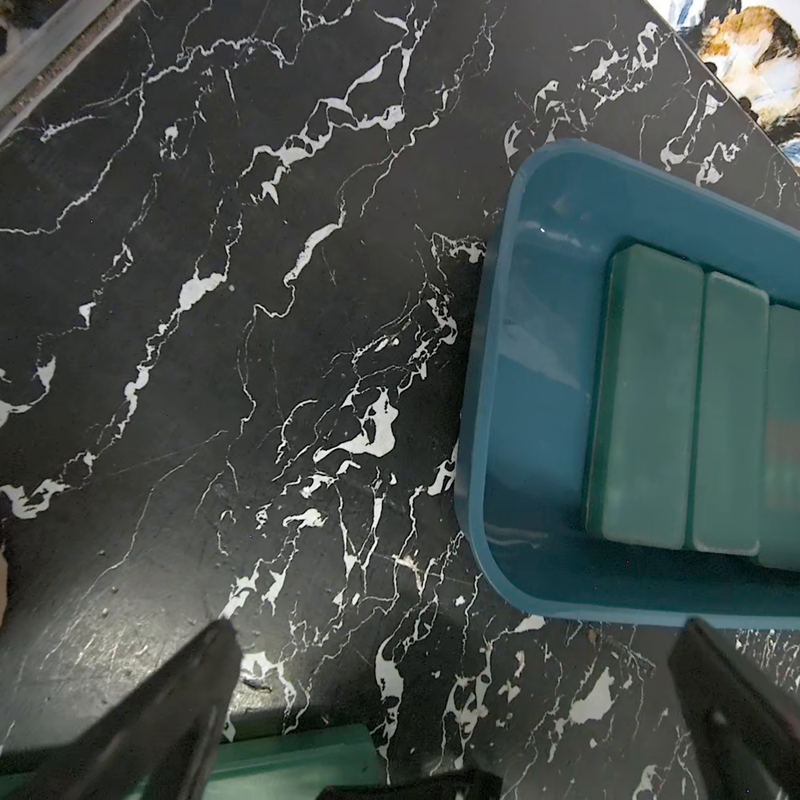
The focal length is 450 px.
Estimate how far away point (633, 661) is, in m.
0.329
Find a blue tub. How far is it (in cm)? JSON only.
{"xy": [587, 204], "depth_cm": 29.7}
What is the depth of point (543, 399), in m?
0.318
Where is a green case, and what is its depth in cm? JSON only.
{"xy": [645, 395], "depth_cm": 31.0}
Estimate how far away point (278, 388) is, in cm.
26.2
